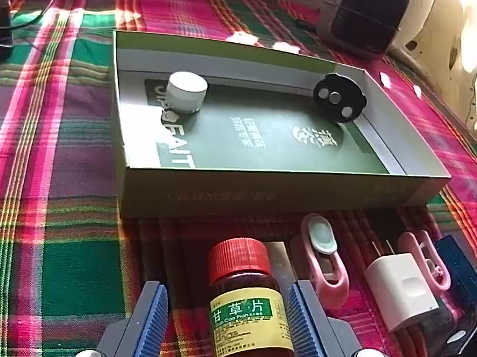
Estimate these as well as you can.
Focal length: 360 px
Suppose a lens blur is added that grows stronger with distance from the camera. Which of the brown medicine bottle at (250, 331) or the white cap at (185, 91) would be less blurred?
The brown medicine bottle.
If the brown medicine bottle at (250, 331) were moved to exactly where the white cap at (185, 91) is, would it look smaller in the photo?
Yes.
